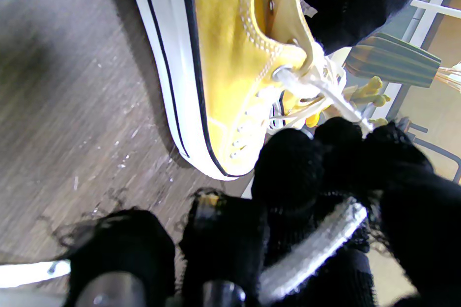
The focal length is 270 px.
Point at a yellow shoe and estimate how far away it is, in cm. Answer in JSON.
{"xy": [238, 53], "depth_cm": 12.8}
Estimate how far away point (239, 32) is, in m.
0.12
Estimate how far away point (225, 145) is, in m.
0.20
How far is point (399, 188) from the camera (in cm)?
7.1
